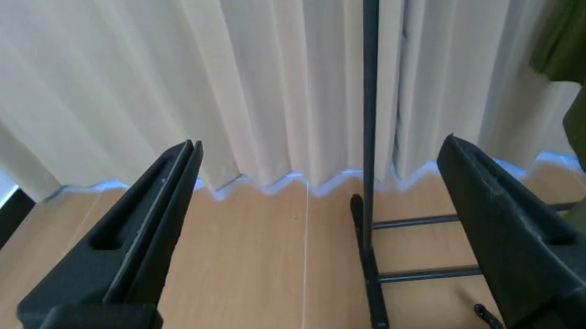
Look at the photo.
What distance separates the surface at x=175, y=55 from the camera? (Unit: cm) Number only.
=> 82.5
What depth does the camera see the surface at x=523, y=194 at? (Unit: cm) Number only.
=> 11.6
Is the surface at x=91, y=149 nearer to the camera than the surface at x=120, y=233, or the other way round?
=> surface at x=120, y=233
